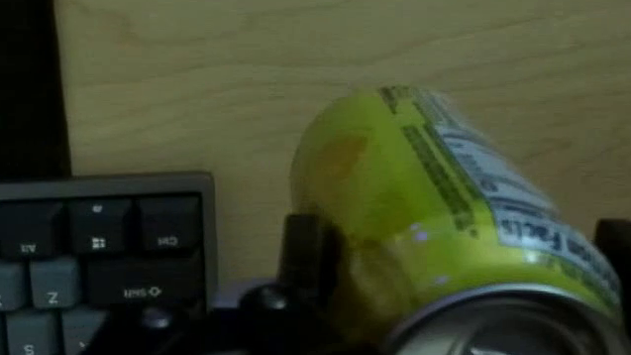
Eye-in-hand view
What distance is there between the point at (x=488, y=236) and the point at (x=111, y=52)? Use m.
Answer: 0.185
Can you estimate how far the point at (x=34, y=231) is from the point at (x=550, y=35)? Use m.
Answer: 0.211
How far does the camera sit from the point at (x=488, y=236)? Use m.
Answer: 0.132
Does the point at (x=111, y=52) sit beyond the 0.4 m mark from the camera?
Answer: no
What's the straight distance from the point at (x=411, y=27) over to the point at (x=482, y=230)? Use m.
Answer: 0.166
